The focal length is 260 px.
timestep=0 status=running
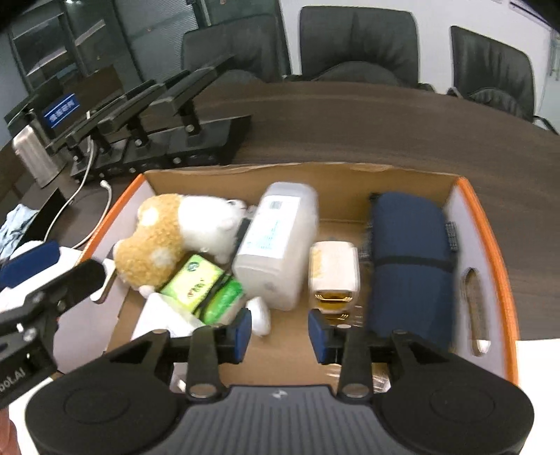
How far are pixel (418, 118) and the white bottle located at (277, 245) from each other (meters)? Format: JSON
{"result_m": 0.398}
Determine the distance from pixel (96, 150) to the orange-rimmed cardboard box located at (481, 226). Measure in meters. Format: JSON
{"result_m": 0.586}
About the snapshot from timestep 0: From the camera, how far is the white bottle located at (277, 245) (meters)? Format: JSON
{"result_m": 0.170}
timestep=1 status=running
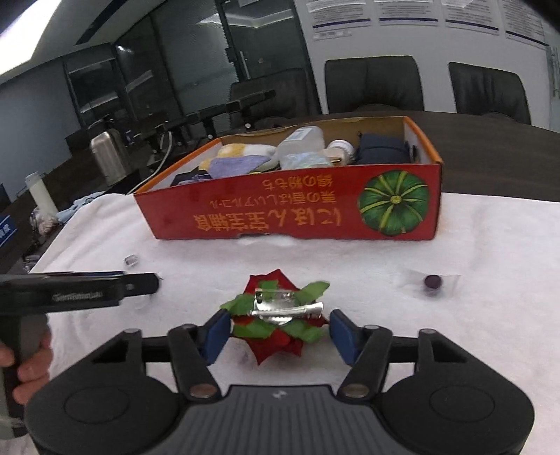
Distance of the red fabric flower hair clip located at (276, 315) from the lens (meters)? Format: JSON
{"result_m": 0.132}
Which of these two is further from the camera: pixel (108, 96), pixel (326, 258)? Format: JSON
{"result": "pixel (108, 96)"}
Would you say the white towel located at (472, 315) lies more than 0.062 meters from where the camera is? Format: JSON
{"result": true}
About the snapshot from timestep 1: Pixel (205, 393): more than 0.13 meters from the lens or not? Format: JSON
{"result": false}
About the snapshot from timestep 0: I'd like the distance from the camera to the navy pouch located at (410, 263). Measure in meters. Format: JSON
{"result_m": 0.168}
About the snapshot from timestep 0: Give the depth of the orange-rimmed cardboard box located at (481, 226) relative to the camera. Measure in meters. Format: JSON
{"result_m": 0.149}
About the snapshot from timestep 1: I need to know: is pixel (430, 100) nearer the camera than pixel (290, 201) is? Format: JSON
{"result": false}
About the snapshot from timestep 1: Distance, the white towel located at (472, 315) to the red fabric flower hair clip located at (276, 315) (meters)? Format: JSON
{"result_m": 0.132}
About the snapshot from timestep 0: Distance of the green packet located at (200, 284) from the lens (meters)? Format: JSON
{"result_m": 0.210}
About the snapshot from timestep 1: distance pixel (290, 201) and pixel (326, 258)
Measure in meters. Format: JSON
{"result_m": 0.057}
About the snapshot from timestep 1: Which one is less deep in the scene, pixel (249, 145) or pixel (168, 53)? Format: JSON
{"result": "pixel (249, 145)"}
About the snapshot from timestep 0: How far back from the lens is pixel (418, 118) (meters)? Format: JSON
{"result_m": 0.374}
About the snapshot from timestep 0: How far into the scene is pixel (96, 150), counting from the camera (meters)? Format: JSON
{"result_m": 0.384}
